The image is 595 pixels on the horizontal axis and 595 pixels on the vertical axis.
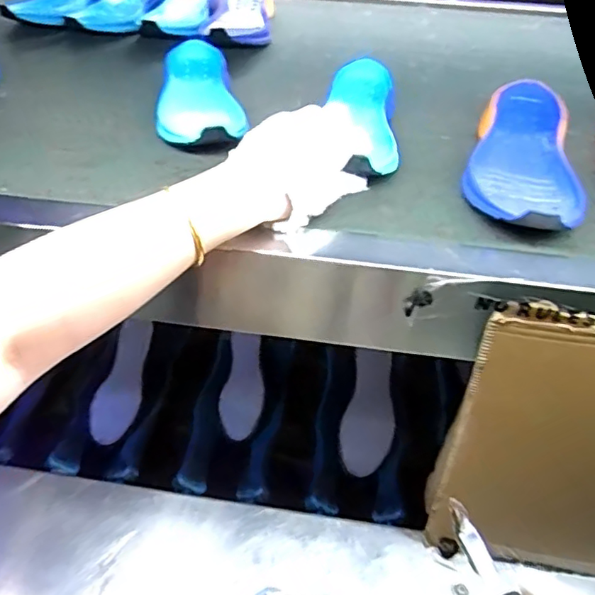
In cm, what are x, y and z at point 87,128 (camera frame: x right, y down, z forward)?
(-22.5, -18.1, 58.9)

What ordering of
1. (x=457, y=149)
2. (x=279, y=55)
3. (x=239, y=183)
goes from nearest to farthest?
(x=239, y=183), (x=457, y=149), (x=279, y=55)

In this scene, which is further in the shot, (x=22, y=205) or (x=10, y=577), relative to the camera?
(x=10, y=577)

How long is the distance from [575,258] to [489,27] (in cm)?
61.1

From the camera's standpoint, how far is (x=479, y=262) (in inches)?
17.06

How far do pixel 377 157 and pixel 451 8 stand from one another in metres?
0.654

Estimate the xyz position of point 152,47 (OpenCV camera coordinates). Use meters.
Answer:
(-0.205, -0.353, 0.775)

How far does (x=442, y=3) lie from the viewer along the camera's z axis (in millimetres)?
1014

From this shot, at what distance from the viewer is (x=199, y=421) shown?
0.865m

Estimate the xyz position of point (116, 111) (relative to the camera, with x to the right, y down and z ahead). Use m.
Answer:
(-0.202, -0.208, 0.615)

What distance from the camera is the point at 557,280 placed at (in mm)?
421

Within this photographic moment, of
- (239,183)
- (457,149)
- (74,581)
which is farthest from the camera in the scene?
(74,581)

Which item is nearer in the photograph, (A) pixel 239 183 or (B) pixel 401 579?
(A) pixel 239 183

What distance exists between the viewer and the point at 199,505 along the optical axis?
73.0 cm

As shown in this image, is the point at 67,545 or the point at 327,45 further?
the point at 327,45

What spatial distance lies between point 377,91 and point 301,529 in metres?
0.541

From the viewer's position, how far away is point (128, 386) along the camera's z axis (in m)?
0.867

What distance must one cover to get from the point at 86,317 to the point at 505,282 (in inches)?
11.83

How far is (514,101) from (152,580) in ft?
2.253

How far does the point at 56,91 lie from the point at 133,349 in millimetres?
387

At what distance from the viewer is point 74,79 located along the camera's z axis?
0.702m

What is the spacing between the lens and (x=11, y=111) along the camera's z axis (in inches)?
24.96

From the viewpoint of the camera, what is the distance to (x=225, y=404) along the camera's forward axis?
867mm
